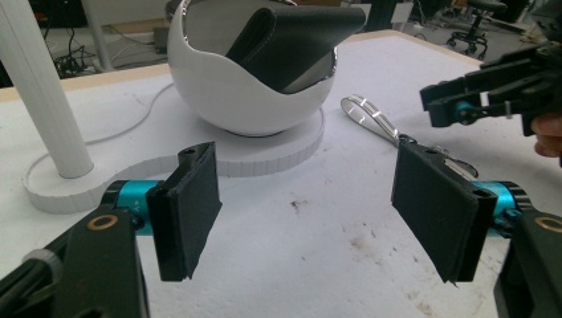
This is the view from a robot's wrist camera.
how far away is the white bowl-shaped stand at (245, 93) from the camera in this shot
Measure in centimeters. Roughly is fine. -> 19 cm.
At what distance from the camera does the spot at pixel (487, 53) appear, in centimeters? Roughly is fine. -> 271 cm.
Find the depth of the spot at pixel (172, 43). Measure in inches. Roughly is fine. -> 8 in.
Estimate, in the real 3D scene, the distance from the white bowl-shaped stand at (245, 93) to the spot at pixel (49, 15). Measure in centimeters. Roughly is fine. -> 264 cm.
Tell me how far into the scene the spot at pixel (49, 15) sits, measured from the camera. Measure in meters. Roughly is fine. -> 2.03 m.
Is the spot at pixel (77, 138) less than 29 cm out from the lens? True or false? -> True.
